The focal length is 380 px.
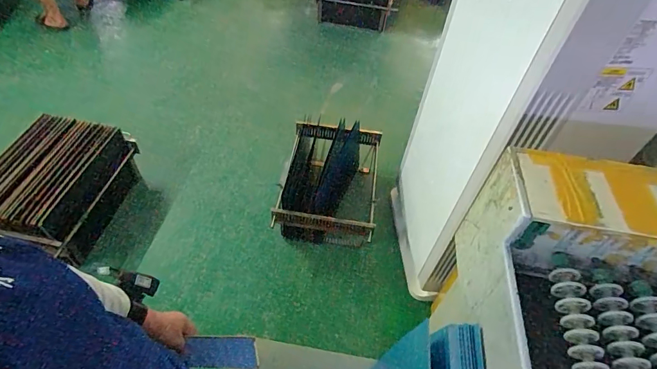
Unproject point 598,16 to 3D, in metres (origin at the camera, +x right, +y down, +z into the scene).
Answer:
(0.560, -0.349, 0.798)

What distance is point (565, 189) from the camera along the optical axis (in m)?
0.58

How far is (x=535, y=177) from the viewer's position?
588 mm

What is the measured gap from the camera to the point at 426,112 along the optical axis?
1922mm

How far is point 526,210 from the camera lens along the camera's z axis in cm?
55.0

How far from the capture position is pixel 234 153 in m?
2.30

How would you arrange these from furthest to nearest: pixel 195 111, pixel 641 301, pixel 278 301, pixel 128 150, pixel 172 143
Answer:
pixel 195 111
pixel 172 143
pixel 128 150
pixel 278 301
pixel 641 301

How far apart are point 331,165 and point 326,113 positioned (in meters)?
0.76

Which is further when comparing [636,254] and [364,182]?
[364,182]

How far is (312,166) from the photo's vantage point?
6.828 ft

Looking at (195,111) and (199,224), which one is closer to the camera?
(199,224)

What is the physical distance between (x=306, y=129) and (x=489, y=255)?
1.56 meters

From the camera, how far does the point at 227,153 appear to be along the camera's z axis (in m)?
2.30

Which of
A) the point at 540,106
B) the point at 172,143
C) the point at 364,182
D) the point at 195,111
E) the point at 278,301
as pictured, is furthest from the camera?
the point at 195,111

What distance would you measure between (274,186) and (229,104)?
3.176 ft

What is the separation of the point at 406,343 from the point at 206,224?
4.049 ft

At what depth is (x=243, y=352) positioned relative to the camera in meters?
0.81

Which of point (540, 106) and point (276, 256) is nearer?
point (540, 106)

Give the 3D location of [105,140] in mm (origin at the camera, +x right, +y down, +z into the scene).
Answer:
(-1059, -209, 1824)

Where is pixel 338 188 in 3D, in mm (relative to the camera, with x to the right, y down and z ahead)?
(53, 22, 2043)

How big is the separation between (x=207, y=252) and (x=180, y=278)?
0.16m

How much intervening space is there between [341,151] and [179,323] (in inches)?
56.55

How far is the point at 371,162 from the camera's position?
2.11m
